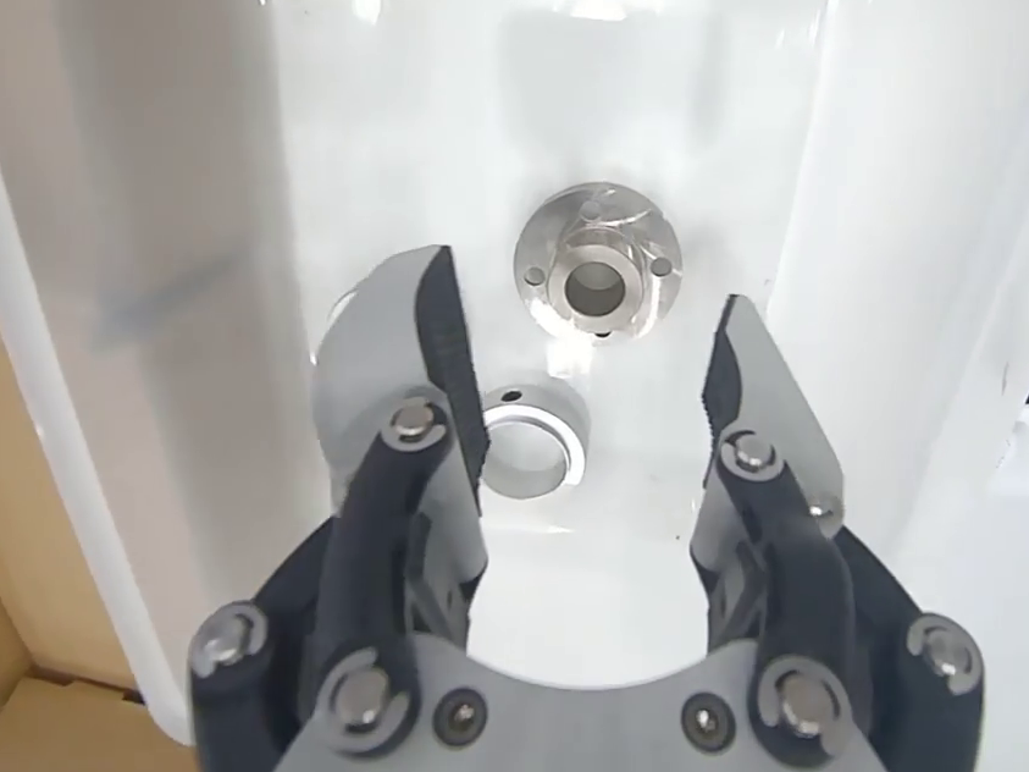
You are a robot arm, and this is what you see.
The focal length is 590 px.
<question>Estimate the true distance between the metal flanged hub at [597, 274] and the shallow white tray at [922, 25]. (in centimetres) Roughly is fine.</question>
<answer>12 cm</answer>
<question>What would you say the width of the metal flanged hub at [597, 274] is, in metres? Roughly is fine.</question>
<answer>0.06 m</answer>
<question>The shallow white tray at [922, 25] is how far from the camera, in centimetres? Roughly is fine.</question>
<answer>17 cm</answer>
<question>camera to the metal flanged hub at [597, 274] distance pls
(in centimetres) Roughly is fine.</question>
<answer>19 cm</answer>
